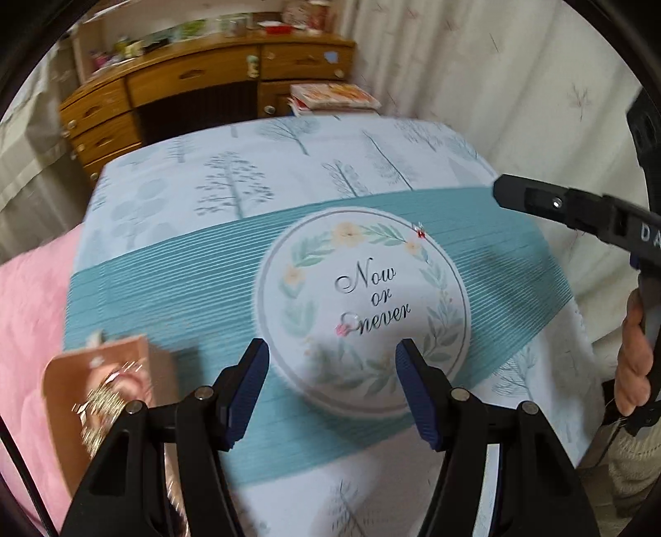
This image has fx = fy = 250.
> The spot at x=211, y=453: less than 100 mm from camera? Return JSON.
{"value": true}
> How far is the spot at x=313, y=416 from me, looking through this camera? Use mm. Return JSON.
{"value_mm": 168}
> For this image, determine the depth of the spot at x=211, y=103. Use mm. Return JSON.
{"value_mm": 701}
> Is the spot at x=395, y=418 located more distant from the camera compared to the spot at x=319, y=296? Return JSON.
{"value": false}
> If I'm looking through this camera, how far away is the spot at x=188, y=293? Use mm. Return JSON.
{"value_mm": 197}
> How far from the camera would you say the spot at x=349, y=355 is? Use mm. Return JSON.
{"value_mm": 194}
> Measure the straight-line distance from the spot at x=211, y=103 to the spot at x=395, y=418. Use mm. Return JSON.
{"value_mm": 1053}
